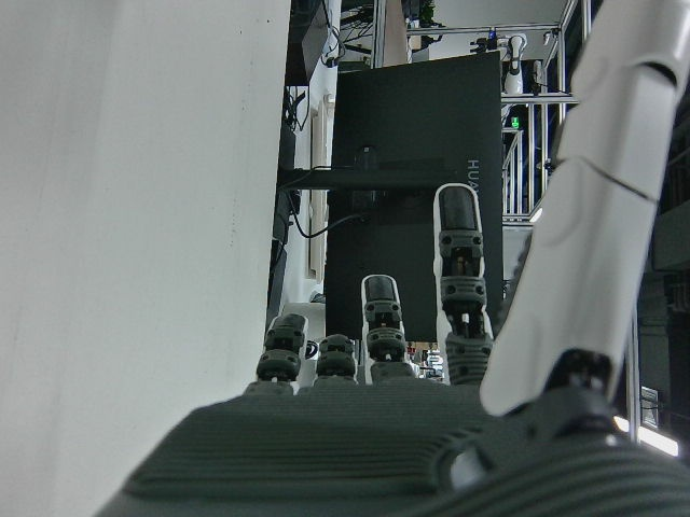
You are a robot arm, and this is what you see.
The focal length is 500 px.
Measured from the camera, pixel <390, 312> is 23.8 centimeters away.
Measured from the camera, pixel <568, 477> is 6.9 centimeters away.
Measured from the camera, pixel <390, 420> is 9.4 centimeters away.
Measured from the camera, pixel <466, 117> is 88.7 centimeters away.
Measured from the camera, pixel <173, 401> is 44.8 centimeters away.
